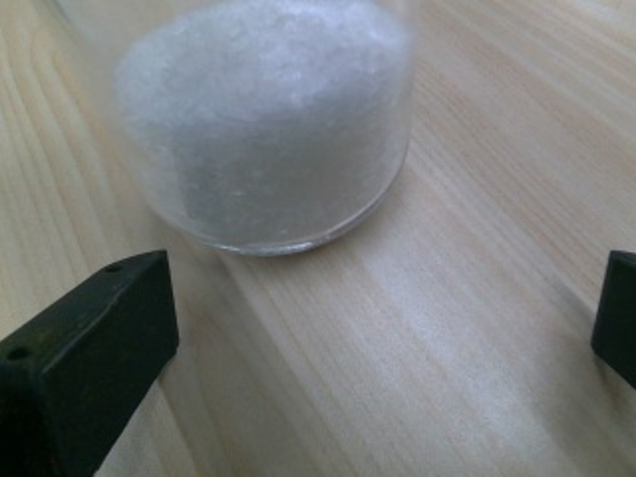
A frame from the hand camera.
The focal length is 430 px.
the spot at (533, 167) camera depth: 14.4 cm
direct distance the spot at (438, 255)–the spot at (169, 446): 9.1 cm
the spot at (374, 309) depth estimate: 12.5 cm
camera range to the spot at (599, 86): 15.9 cm
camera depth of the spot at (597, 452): 10.2 cm
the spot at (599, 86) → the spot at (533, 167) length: 5.1 cm
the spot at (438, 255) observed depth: 13.1 cm
